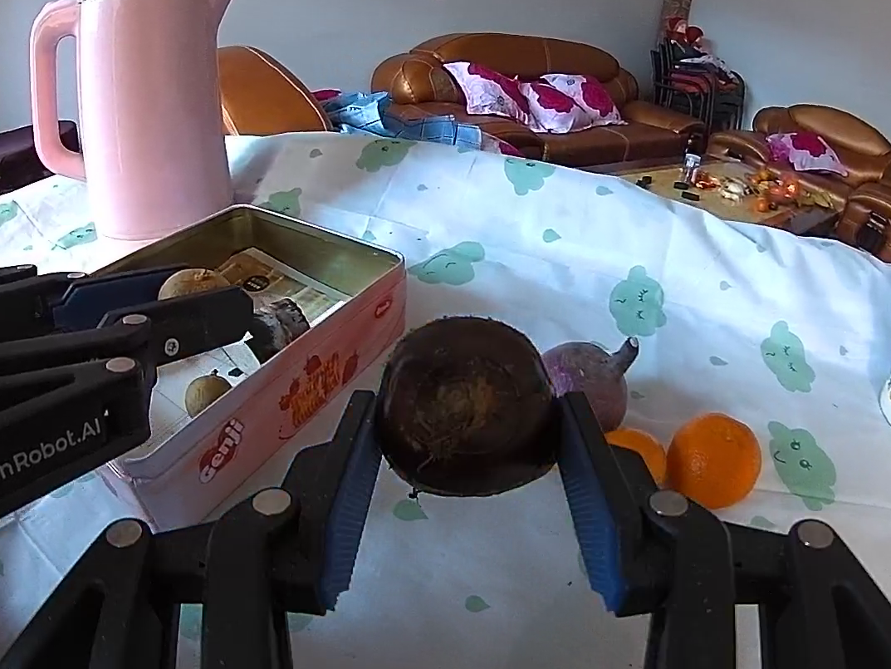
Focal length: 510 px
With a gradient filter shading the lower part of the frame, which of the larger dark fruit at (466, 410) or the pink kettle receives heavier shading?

the larger dark fruit

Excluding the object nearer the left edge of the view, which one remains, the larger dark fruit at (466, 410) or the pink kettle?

the larger dark fruit

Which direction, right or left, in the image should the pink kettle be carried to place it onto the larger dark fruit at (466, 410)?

right

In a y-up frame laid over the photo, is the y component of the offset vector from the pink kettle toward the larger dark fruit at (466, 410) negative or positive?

negative

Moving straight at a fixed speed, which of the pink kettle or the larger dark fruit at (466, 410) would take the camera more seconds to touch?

the pink kettle

